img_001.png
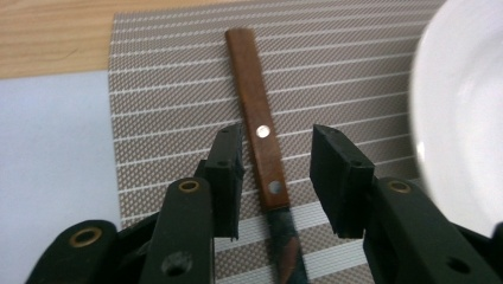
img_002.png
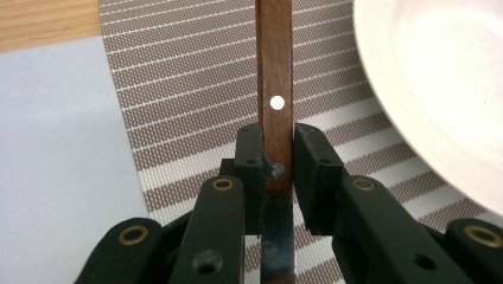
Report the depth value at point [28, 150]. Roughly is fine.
The camera is 137 mm from point [28, 150].
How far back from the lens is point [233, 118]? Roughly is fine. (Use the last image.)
About 156 mm.
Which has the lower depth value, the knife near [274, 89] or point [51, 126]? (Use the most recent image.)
I'd say the knife near [274, 89].
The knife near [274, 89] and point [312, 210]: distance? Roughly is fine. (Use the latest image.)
47 mm or so.
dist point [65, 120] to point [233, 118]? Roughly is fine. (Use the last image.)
Around 94 mm, point to point.
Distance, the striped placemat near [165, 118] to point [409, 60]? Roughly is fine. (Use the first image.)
Around 157 mm.
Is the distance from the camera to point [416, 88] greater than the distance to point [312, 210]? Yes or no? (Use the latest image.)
Yes
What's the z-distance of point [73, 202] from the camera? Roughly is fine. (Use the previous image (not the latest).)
That's 119 mm.
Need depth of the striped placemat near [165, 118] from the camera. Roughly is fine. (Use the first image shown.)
I'd estimate 136 mm.
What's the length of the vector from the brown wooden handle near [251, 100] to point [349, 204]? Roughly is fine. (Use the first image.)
76 mm or so.
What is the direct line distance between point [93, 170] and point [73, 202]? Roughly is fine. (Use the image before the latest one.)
I'd say 17 mm.
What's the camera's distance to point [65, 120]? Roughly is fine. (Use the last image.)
144 mm or so.
